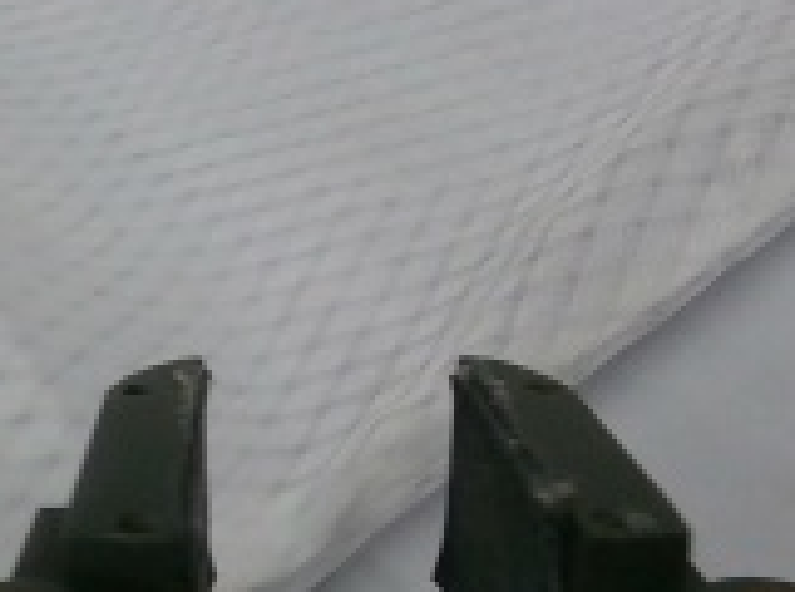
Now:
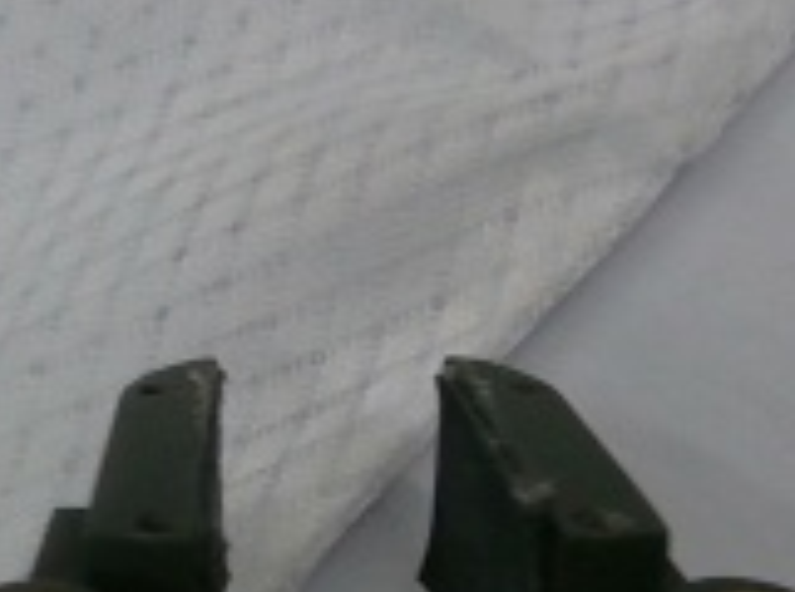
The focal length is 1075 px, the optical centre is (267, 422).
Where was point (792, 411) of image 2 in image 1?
out of view
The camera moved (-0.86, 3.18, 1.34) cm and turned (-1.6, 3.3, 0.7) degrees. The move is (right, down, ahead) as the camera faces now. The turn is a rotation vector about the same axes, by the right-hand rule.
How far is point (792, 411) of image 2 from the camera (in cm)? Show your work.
Match in image 1: out of view, so can't triangulate
Estimated depth ≈ 12.3 cm
